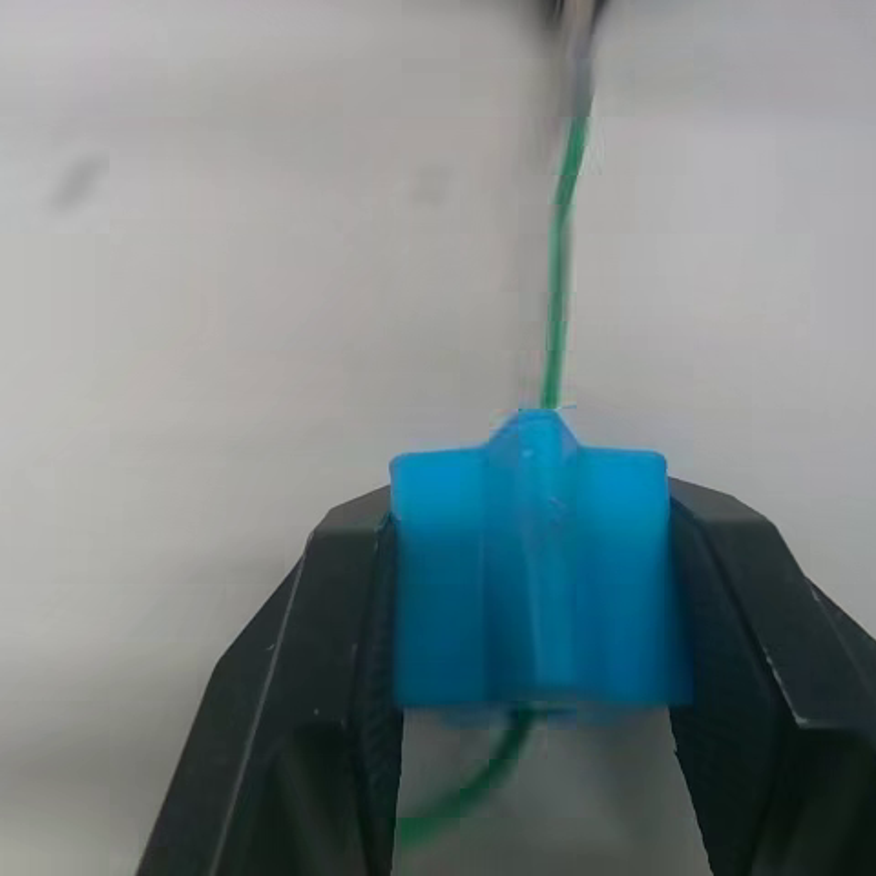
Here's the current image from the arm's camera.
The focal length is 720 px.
Question: Any idea how wide the light blue block is in cm?
Answer: ~3.0 cm.

